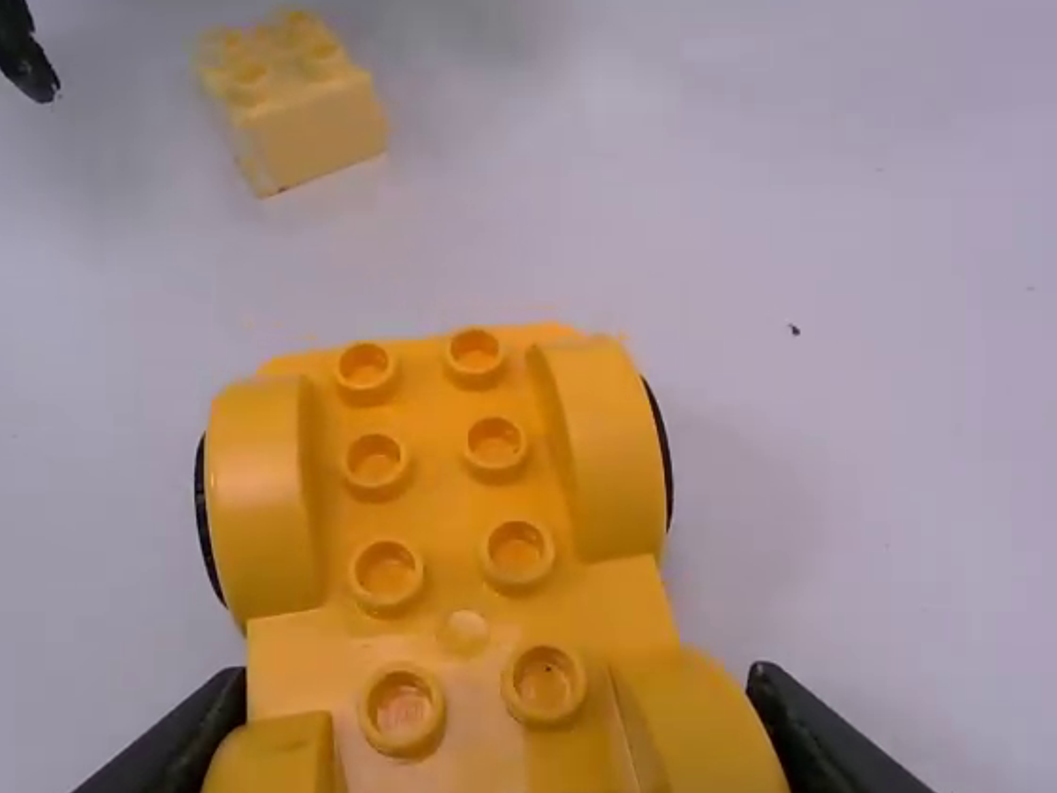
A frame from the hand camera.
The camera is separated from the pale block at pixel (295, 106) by 6 in.
